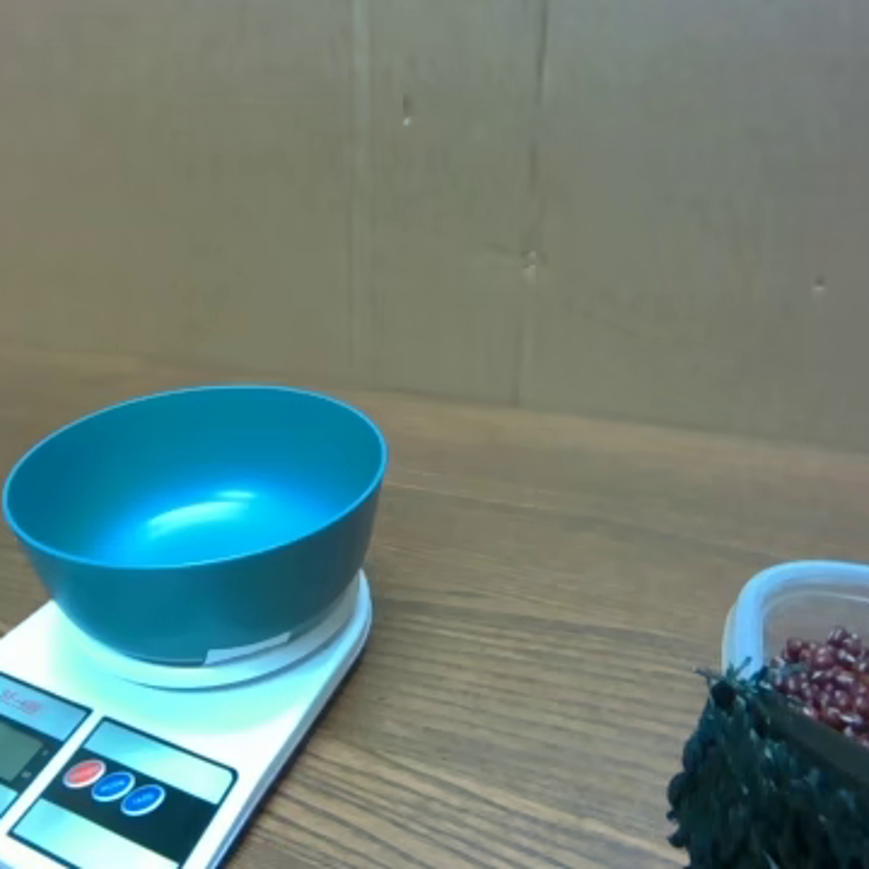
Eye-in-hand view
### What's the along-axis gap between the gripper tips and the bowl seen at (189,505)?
294 millimetres

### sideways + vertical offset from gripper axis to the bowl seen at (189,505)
72 millimetres left / 140 millimetres down

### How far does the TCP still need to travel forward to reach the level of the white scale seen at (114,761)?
149 millimetres

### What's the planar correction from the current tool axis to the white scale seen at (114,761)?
80 millimetres left / 170 millimetres down

